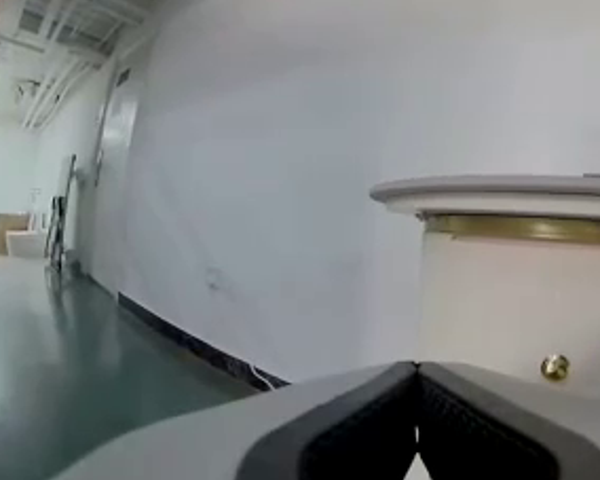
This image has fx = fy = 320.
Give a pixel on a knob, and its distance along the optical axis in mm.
column 556, row 368, 218 millimeters
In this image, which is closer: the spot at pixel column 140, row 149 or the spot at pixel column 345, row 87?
the spot at pixel column 345, row 87
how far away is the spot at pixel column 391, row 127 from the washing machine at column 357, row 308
not in view
